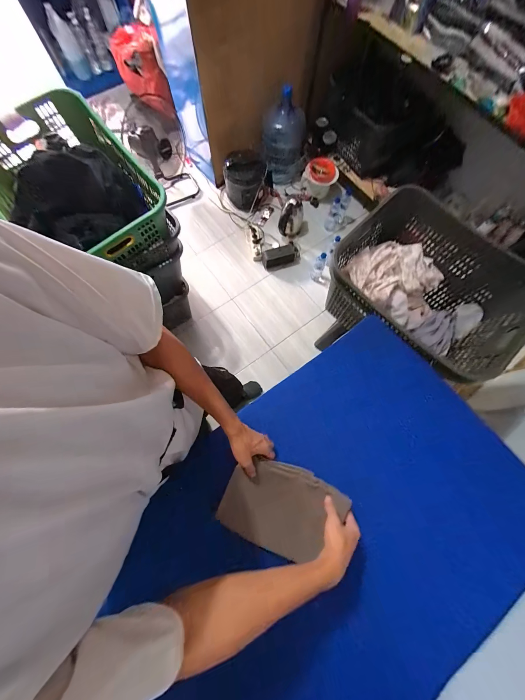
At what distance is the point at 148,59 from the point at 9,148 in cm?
120.5

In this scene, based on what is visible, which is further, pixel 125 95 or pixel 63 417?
pixel 125 95

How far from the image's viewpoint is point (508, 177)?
1.370 meters

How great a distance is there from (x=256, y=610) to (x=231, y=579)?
48 mm

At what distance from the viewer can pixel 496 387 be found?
134.9 centimetres

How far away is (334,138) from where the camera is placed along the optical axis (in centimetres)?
156.7

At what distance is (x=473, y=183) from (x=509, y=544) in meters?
1.838

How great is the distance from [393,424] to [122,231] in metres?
0.908

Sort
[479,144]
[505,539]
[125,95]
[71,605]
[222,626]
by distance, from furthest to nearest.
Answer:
[125,95]
[479,144]
[505,539]
[222,626]
[71,605]

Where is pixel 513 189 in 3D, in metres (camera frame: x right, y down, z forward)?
(1.364, -0.877, 1.372)

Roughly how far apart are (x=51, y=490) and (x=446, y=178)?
2220mm

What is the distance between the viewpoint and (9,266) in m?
0.158

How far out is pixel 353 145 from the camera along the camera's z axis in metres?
1.577

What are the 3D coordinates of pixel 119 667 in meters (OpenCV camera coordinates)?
(-0.131, 0.290, 0.230)

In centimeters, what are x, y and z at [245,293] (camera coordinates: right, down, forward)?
(-10.5, -34.9, 156.2)

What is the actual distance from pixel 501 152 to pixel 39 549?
219.9 centimetres

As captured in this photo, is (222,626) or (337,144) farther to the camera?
(337,144)

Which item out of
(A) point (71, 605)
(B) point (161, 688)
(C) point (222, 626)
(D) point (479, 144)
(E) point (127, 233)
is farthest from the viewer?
(D) point (479, 144)

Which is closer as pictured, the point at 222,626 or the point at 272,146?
the point at 222,626

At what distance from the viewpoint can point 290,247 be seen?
1537 millimetres

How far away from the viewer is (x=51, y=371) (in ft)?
0.594

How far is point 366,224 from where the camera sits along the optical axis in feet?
2.542

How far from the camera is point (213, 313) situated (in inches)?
60.24
